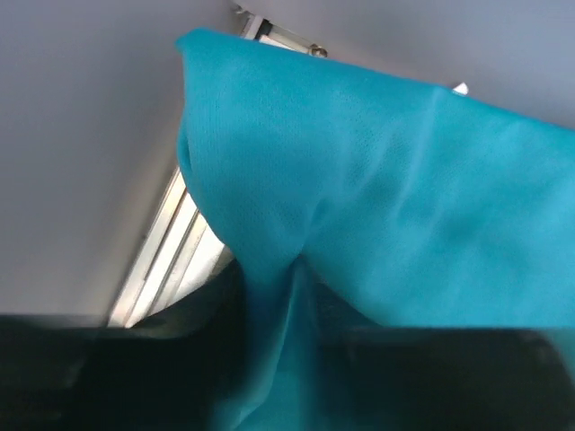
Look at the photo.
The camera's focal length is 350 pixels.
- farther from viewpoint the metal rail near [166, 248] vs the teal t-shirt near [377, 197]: the metal rail
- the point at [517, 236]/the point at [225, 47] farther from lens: the point at [517, 236]
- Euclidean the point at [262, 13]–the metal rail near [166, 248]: 146 millimetres
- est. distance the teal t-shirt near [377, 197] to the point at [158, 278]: 133 millimetres
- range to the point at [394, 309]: 182 millimetres
